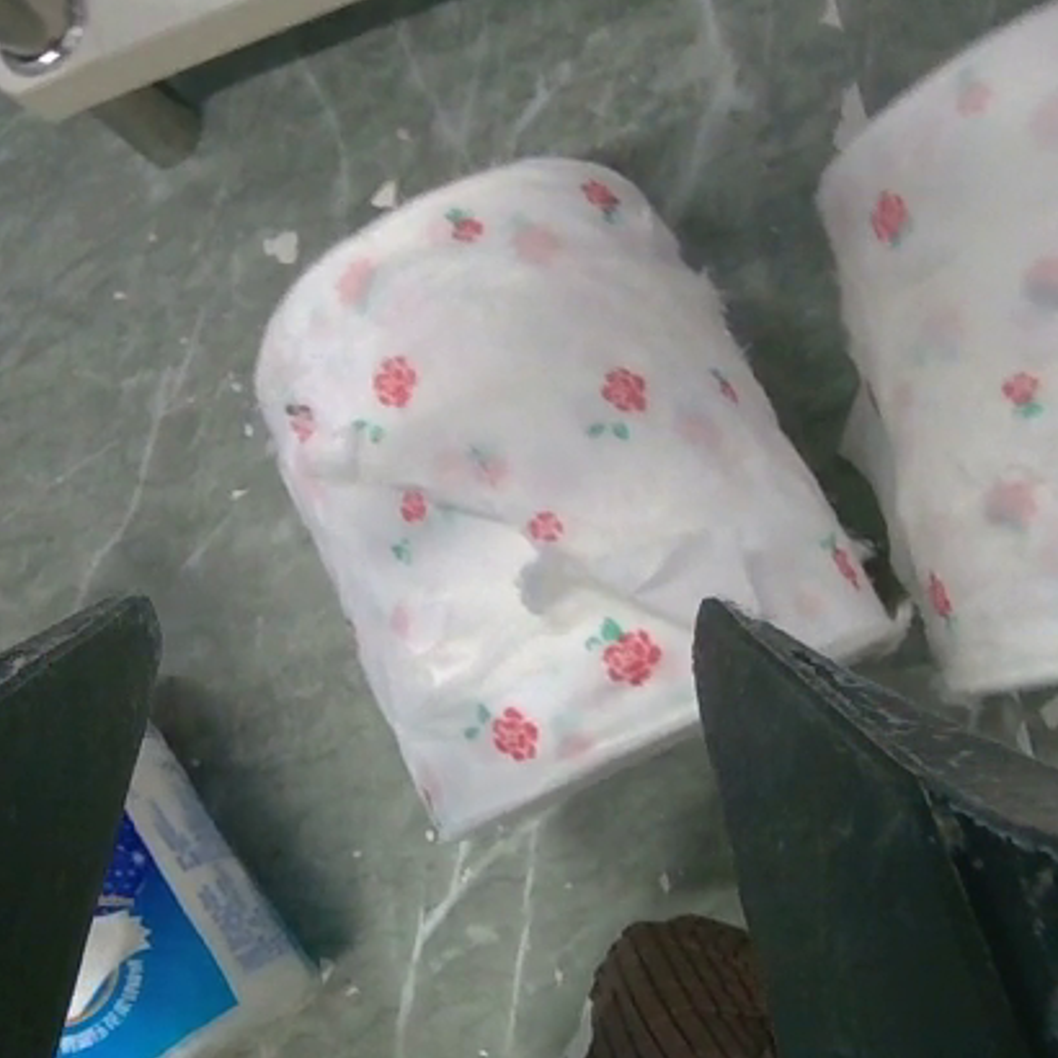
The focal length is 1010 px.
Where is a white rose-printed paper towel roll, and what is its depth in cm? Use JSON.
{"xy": [535, 452], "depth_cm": 18.3}
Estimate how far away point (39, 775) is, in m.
0.105
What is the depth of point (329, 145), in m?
0.335
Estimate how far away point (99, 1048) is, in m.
0.202
